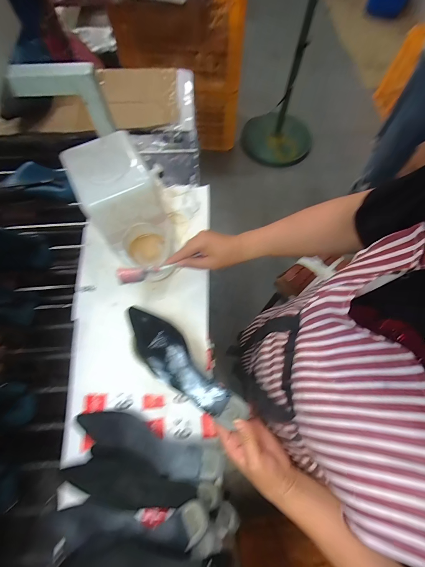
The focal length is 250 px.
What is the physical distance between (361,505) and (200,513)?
290 millimetres

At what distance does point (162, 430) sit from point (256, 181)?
1.617m

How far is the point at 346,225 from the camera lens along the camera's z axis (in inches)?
14.73

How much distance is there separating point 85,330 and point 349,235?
1.668 ft

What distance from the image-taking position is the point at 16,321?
51.0 centimetres

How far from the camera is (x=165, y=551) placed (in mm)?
361

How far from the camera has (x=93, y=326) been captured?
0.509 m

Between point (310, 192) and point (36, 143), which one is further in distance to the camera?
point (310, 192)

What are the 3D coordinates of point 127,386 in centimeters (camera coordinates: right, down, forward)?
(-16.0, 19.4, 47.3)

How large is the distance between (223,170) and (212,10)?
2.624ft

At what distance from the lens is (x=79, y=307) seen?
1.729 feet

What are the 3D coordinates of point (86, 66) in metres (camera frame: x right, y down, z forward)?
(-0.195, -0.334, 0.388)

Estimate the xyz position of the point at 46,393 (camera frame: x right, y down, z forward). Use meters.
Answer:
(-0.330, 0.219, 0.500)

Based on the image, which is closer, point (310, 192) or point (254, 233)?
point (254, 233)

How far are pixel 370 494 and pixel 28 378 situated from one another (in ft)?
1.856

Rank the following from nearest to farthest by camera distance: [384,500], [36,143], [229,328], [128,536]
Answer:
[384,500] < [128,536] < [36,143] < [229,328]

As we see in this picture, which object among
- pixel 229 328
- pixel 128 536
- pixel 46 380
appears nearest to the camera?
pixel 128 536

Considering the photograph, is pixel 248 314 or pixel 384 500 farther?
pixel 248 314

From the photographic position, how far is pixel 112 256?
558 millimetres

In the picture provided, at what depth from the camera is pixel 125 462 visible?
41.0 centimetres

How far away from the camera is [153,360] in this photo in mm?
416

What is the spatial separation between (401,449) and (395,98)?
8.532 feet

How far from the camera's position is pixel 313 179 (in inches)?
69.54
